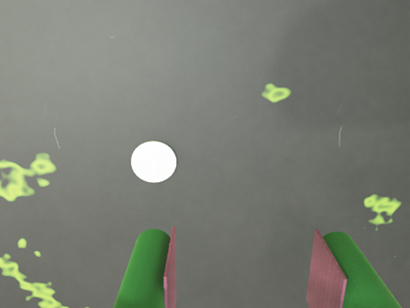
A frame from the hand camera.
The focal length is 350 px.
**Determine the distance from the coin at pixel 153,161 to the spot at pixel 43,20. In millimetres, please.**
89mm

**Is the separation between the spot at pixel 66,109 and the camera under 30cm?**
yes

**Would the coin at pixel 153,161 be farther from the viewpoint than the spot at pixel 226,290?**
no

